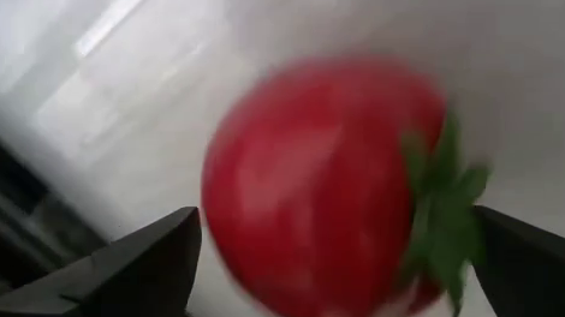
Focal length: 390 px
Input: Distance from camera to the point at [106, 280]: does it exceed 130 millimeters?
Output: no
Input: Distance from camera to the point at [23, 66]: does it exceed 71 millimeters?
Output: yes
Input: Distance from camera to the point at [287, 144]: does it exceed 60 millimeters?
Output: yes
